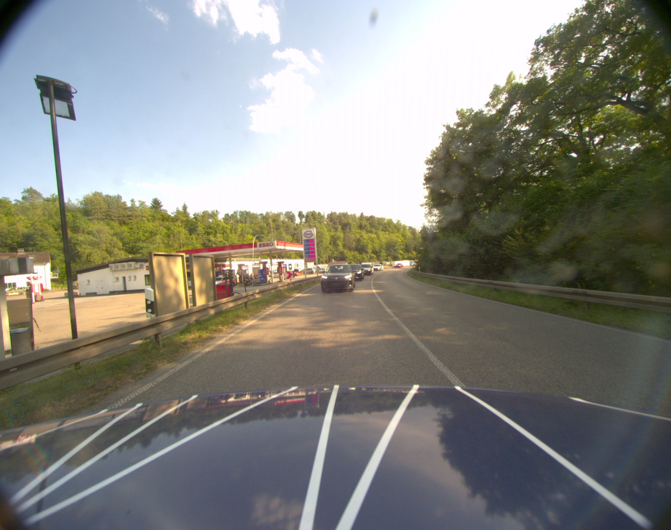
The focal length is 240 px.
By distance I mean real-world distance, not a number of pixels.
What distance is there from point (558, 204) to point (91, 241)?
90.6 metres

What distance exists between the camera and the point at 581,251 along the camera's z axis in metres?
9.63

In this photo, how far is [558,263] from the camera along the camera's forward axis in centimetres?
973

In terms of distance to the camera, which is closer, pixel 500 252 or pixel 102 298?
pixel 500 252

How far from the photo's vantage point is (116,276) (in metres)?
32.9

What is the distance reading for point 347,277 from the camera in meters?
13.4

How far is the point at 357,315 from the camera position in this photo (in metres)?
7.64

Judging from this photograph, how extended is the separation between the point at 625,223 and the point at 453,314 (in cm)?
515

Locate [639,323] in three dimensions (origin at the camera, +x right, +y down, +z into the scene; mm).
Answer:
(6820, 1257, 5305)

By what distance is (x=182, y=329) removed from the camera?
200 inches

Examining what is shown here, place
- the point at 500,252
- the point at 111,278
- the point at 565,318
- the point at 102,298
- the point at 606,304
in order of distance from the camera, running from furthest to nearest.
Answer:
the point at 111,278, the point at 102,298, the point at 500,252, the point at 565,318, the point at 606,304

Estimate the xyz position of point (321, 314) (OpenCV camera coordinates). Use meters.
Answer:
(-0.52, 1.60, 8.11)

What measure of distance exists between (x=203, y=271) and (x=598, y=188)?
21.3 metres

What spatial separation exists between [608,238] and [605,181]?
1120 cm

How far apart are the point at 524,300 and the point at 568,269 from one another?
2.26m

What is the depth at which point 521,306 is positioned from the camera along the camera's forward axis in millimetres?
8177

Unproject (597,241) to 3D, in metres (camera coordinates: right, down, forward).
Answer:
(7.66, -0.76, 6.91)

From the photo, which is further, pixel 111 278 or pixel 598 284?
pixel 111 278

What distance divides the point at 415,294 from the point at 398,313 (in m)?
4.96

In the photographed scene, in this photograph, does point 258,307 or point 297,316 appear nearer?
point 297,316

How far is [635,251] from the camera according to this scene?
6665 mm

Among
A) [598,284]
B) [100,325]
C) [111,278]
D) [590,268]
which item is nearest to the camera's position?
[598,284]

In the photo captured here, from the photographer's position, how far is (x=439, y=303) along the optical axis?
9.56 meters
